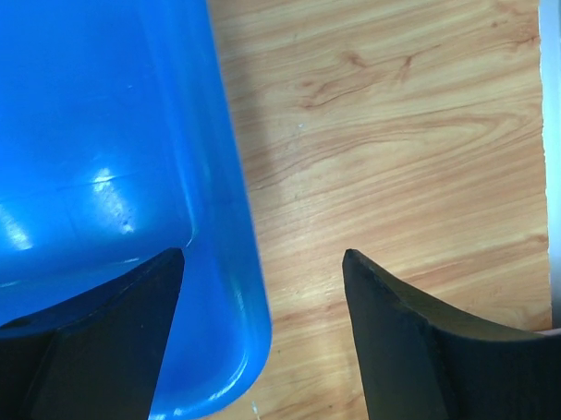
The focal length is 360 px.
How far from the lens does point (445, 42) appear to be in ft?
0.83

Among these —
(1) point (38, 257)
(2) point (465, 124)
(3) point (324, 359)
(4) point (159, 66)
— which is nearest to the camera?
(4) point (159, 66)

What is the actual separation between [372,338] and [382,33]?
0.712 ft

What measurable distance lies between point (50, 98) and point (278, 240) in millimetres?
182

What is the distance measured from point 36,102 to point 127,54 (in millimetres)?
66

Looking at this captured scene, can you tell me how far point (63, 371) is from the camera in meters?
0.07

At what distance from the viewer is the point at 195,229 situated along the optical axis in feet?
0.84

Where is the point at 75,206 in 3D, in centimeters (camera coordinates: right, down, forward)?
(-14.0, -0.3, 24.2)

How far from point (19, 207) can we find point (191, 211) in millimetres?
114

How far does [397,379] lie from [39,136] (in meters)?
0.25

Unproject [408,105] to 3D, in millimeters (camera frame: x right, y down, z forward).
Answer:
(93, -76, 263)

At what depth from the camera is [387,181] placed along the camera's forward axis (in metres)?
0.28

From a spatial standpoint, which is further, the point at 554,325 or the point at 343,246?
the point at 554,325

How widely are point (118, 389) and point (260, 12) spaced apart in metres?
0.23

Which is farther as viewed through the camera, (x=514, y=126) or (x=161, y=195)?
(x=514, y=126)

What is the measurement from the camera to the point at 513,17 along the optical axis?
10.02 inches

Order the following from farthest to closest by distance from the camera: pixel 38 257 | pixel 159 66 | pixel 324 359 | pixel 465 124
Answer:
1. pixel 324 359
2. pixel 465 124
3. pixel 38 257
4. pixel 159 66

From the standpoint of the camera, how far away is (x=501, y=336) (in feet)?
0.20

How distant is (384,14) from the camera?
0.24m

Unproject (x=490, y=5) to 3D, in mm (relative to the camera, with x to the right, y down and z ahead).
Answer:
(147, -144, 250)

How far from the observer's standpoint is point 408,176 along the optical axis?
10.97 inches

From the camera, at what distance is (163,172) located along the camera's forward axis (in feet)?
0.80

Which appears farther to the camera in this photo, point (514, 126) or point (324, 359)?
point (324, 359)
